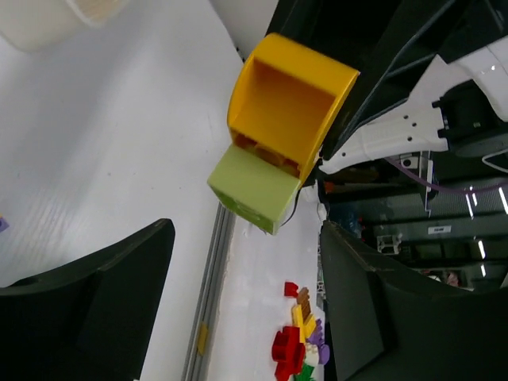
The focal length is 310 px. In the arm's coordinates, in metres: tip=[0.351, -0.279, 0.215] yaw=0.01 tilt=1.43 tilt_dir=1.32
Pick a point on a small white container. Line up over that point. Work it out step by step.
Small white container: pixel (32, 24)
Going straight down, the gripper lands at: (18, 260)
Error right in the image ≈ -0.058 m, ignoring height (the point only appears right of the landing spot because of the viewpoint)
Error up in the image ≈ 0.163 m
Image right, in the arm's axes = (cos(yaw), sin(yaw)) = (cos(0.01), sin(0.01)) = (1.000, 0.010)
Image up, in the arm's axes = (-sin(yaw), cos(yaw)) = (-0.010, 1.000)
Move = error right · image right + error up · image up = -0.058 · (1.000, 0.010) + 0.163 · (-0.010, 1.000) = (-0.060, 0.162) m
Goal = tip + move = (0.351, -0.279) + (-0.060, 0.162) = (0.291, -0.117) m
Length of the move = √((-0.060)² + 0.162²) = 0.173 m
Lined up before the move (within 0.02 m)? 0.173 ≥ 0.02, so no
